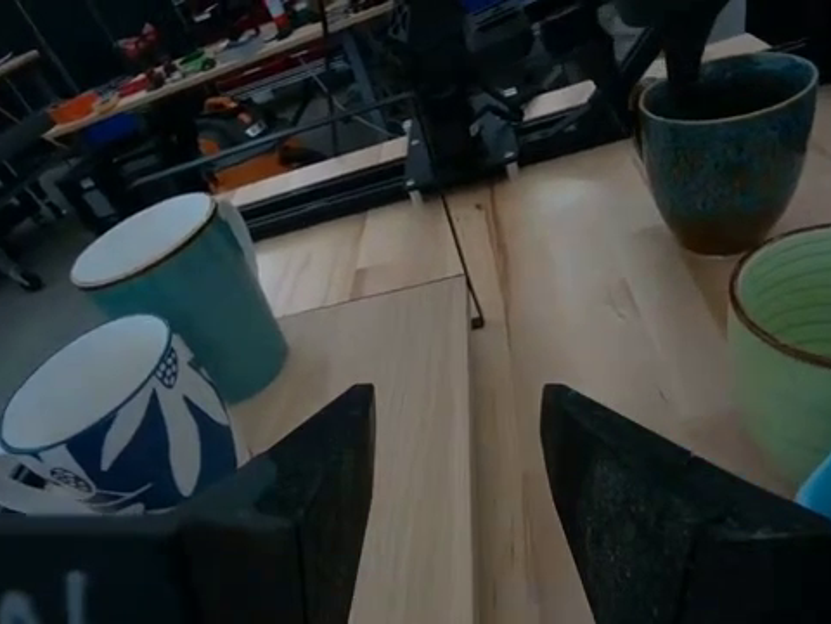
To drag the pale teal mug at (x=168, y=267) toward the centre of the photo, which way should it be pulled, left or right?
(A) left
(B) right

(B)

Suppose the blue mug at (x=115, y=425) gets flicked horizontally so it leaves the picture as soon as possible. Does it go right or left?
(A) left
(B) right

(A)

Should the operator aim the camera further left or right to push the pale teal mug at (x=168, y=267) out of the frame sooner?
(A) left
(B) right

(B)

